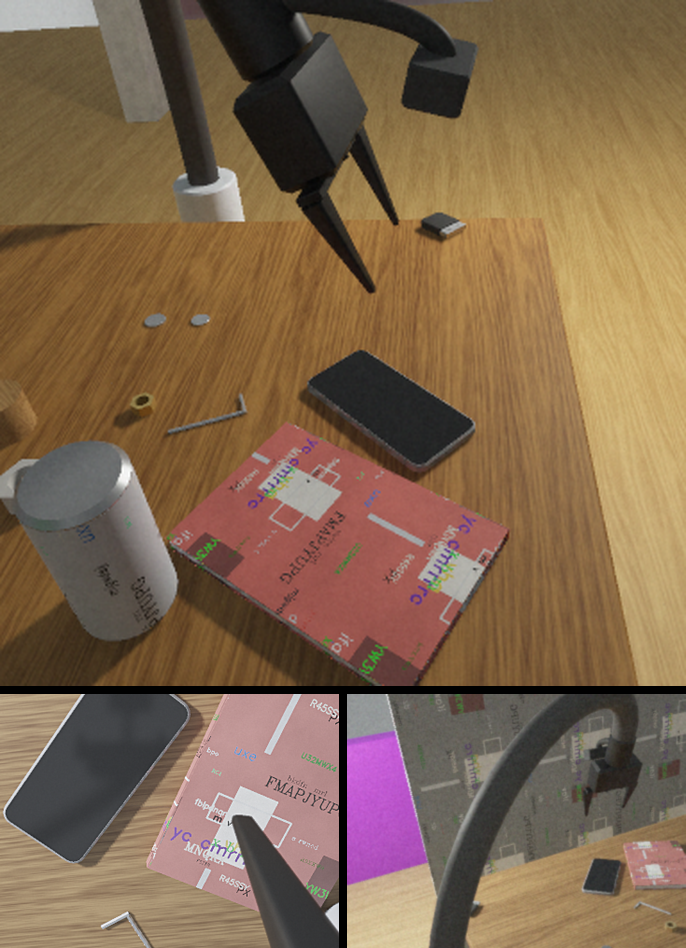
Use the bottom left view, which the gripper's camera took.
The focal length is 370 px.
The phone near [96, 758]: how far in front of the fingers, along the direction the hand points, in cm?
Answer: Around 13.9 cm to go.
